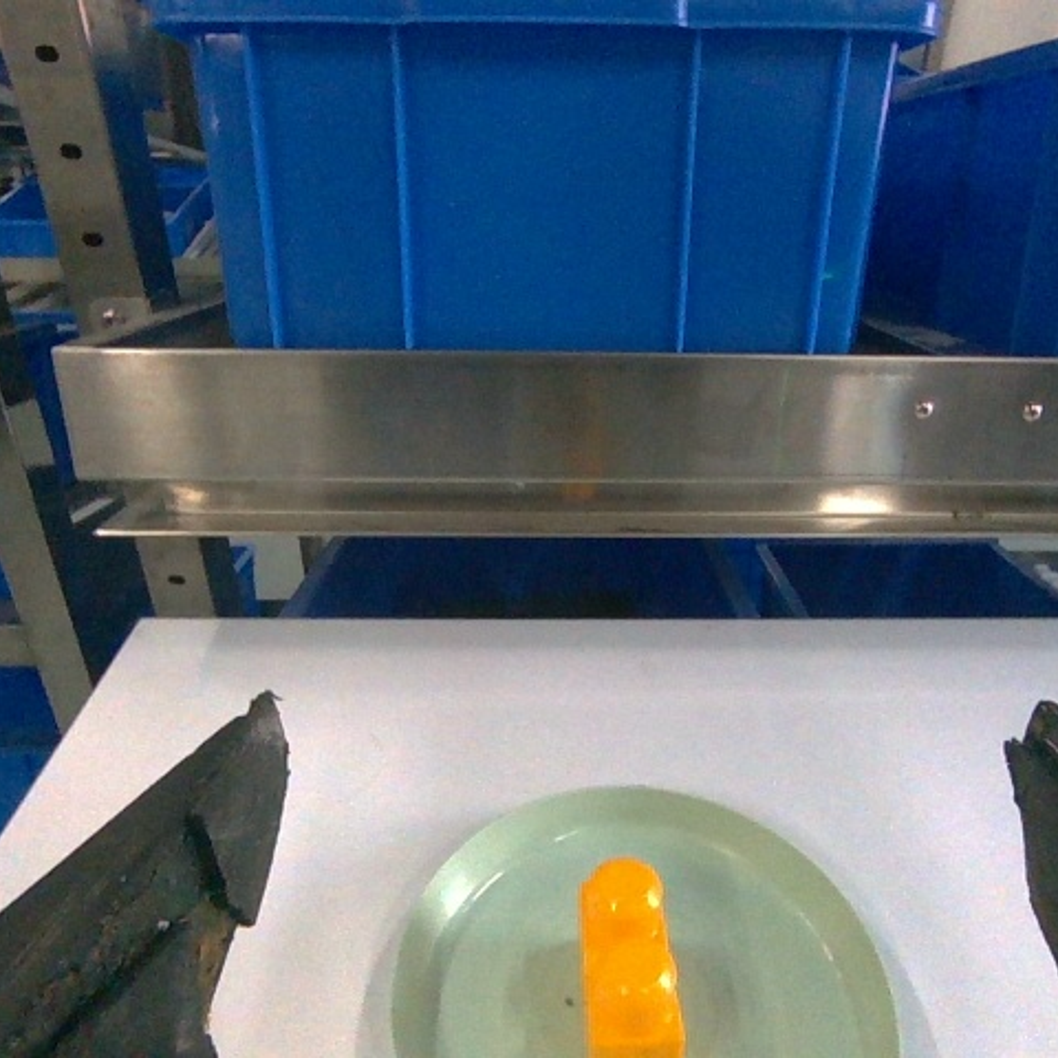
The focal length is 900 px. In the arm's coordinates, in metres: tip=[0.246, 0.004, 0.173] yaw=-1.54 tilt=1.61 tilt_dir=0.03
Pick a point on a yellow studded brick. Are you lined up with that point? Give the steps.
Yellow studded brick: pixel (633, 959)
Where the gripper would land if it went straight down: below the image
Error right in the image ≈ 0.016 m
Error up in the image ≈ 0.119 m
Image right, in the arm's axes = (cos(yaw), sin(yaw)) = (cos(-1.54), sin(-1.54)) = (0.031, -1.000)
Image up, in the arm's axes = (-sin(yaw), cos(yaw)) = (1.000, 0.031)
Move = error right × image right + error up × image up = 0.016 × (0.031, -1.000) + 0.119 × (1.000, 0.031) = (0.119, -0.012) m
New position = tip + move = (0.246, 0.004) + (0.119, -0.012) = (0.365, -0.008) m
Length of the move = √(0.119² + (-0.012)²) = 0.120 m
Lined up (within 0.02 m)? 0.120 ≥ 0.02, so no
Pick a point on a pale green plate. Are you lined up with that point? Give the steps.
Pale green plate: pixel (483, 929)
Where the gripper would land if it went straight down: below the image
Error right in the image ≈ -0.039 m
Error up in the image ≈ 0.165 m
Image right, in the arm's axes = (cos(yaw), sin(yaw)) = (cos(-1.54), sin(-1.54)) = (0.031, -1.000)
Image up, in the arm's axes = (-sin(yaw), cos(yaw)) = (1.000, 0.031)
Move = error right × image right + error up × image up = -0.039 × (0.031, -1.000) + 0.165 × (1.000, 0.031) = (0.164, 0.044) m
New position = tip + move = (0.246, 0.004) + (0.164, 0.044) = (0.410, 0.048) m
Length of the move = √(0.164² + 0.044²) = 0.170 m
Lined up (within 0.02 m)? 0.170 ≥ 0.02, so no
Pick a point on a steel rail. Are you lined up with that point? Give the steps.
Steel rail: pixel (657, 441)
Where the gripper would land if it went straight down: below the image
Error right in the image ≈ 0.041 m
Error up in the image ≈ 0.343 m
Image right, in the arm's axes = (cos(yaw), sin(yaw)) = (cos(-1.54), sin(-1.54)) = (0.031, -1.000)
Image up, in the arm's axes = (-sin(yaw), cos(yaw)) = (1.000, 0.031)
Move = error right × image right + error up × image up = 0.041 × (0.031, -1.000) + 0.343 × (1.000, 0.031) = (0.344, -0.030) m
New position = tip + move = (0.246, 0.004) + (0.344, -0.030) = (0.590, -0.026) m
Length of the move = √(0.344² + (-0.030)²) = 0.345 m
Lined up (within 0.02 m)? 0.345 ≥ 0.02, so no
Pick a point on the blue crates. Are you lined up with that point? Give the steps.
Blue crates: pixel (536, 186)
Where the gripper would land if it went straight down: below the image
Error right in the image ≈ -0.019 m
Error up in the image ≈ 0.362 m
Image right, in the arm's axes = (cos(yaw), sin(yaw)) = (cos(-1.54), sin(-1.54)) = (0.031, -1.000)
Image up, in the arm's axes = (-sin(yaw), cos(yaw)) = (1.000, 0.031)
Move = error right × image right + error up × image up = -0.019 × (0.031, -1.000) + 0.362 × (1.000, 0.031) = (0.361, 0.030) m
New position = tip + move = (0.246, 0.004) + (0.361, 0.030) = (0.607, 0.034) m
Length of the move = √(0.361² + 0.030²) = 0.362 m
Lined up (within 0.02 m)? 0.362 ≥ 0.02, so no
